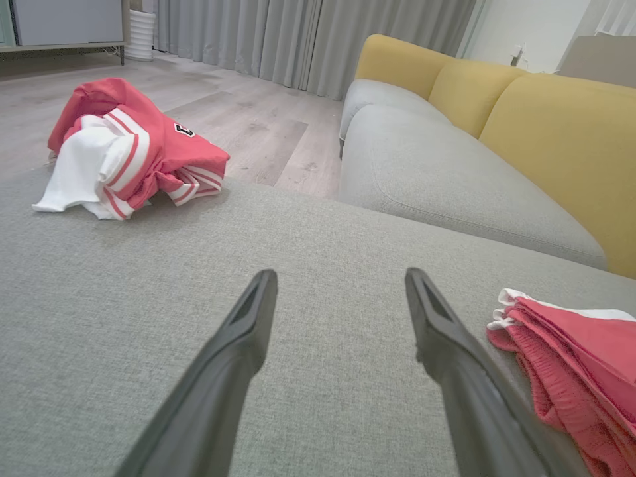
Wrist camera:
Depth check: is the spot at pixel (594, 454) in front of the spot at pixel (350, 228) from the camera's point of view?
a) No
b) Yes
b) Yes
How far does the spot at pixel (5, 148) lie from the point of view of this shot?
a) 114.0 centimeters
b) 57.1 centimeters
a) 114.0 centimeters
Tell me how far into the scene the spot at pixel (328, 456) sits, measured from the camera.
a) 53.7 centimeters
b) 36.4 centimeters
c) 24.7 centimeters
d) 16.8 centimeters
d) 16.8 centimeters
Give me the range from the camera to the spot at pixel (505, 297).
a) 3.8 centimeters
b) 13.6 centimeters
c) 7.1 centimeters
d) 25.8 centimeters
d) 25.8 centimeters
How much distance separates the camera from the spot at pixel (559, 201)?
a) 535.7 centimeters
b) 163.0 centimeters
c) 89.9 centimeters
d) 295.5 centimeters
c) 89.9 centimeters
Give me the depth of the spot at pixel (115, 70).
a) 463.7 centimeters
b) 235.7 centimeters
b) 235.7 centimeters
